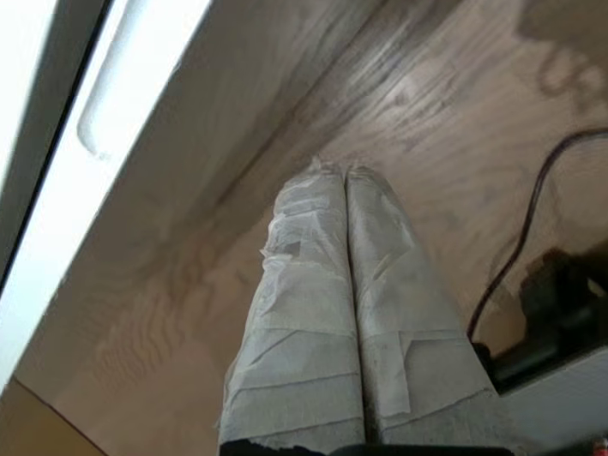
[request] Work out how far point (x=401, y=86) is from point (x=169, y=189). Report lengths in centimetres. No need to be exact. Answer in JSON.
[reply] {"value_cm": 50}
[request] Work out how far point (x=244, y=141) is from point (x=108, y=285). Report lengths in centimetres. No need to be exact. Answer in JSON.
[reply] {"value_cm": 61}
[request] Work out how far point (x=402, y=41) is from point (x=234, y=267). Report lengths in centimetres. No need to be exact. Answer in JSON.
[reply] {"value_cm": 55}
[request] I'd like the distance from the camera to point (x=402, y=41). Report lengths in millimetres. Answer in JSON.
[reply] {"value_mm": 702}
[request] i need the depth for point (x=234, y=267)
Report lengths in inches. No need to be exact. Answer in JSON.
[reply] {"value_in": 42}
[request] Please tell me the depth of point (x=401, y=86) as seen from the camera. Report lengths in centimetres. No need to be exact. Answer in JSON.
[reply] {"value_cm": 73}
